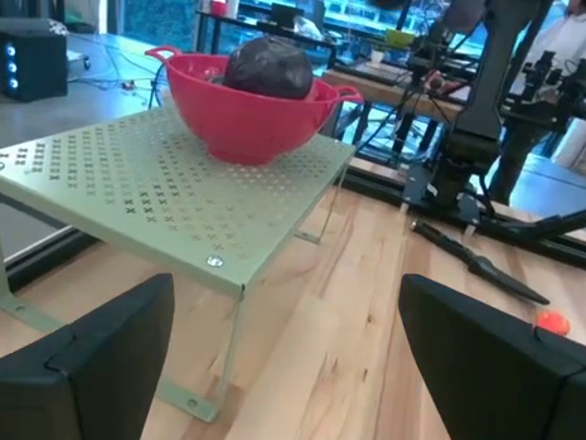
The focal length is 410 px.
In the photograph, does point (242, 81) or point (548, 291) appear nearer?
point (242, 81)

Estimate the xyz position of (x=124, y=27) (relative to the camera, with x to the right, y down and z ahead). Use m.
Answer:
(-2.126, -2.428, 4.941)

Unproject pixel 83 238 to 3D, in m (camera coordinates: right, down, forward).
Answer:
(-0.221, 0.020, 0.413)

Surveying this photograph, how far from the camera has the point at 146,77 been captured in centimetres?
412.9

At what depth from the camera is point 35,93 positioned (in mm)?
3112

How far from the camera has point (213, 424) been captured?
0.285m

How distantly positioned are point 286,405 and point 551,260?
534 mm

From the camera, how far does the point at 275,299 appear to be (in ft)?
1.386

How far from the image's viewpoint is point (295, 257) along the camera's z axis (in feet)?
1.634

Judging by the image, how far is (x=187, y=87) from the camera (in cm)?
29.9

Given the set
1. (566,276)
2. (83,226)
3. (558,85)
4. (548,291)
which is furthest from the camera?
(558,85)

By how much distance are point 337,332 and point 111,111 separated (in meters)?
3.399

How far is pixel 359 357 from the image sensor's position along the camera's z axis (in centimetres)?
38.0

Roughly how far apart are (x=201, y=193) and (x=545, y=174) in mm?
4618

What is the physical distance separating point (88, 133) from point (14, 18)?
3.791 meters

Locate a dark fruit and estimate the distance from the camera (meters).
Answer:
(267, 67), 0.284 meters

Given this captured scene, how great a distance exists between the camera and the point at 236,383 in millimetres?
320

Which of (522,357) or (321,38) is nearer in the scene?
(522,357)
